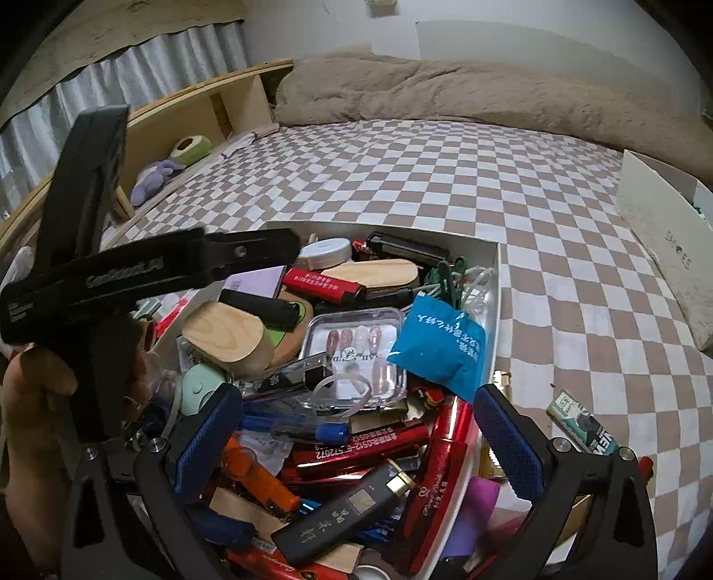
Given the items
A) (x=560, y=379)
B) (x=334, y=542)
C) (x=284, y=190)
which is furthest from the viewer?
(x=284, y=190)

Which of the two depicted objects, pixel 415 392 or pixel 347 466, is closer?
pixel 347 466

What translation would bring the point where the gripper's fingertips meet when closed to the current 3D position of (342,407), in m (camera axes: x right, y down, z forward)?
(-0.011, 0.023, 0.027)

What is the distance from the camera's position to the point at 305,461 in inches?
5.11

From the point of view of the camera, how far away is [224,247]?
0.094m

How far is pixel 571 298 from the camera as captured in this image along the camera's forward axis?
0.212 meters

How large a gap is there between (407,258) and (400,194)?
7.80 inches

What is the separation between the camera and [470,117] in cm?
64.7

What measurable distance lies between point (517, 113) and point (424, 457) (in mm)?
892

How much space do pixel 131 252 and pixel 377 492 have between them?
150 millimetres

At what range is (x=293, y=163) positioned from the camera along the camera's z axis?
58.4cm

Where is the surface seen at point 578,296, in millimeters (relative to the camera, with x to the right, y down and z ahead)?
(219, -11, 211)

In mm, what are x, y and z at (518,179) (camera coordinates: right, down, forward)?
(277, -222, 382)

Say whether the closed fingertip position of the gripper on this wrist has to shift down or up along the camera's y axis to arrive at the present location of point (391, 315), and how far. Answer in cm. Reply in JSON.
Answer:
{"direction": "up", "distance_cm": 3.1}

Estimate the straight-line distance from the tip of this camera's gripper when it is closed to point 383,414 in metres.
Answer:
0.045

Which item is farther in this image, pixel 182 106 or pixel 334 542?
pixel 182 106

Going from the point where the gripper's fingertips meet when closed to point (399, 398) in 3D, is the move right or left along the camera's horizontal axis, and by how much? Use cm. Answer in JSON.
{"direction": "right", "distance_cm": 2.2}

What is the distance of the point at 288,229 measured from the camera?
0.130m

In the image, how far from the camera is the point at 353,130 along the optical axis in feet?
2.292

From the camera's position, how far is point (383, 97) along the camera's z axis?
728mm

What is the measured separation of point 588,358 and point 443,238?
171 millimetres

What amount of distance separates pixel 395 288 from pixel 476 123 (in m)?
0.743

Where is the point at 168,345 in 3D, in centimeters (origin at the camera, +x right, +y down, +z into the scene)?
(-18.4, 3.7, 21.8)

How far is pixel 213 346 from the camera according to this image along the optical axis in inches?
6.99

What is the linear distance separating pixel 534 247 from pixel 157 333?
0.444 metres

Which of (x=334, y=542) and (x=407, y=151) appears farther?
(x=407, y=151)

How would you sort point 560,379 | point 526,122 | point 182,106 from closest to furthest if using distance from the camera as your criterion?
point 560,379 → point 526,122 → point 182,106
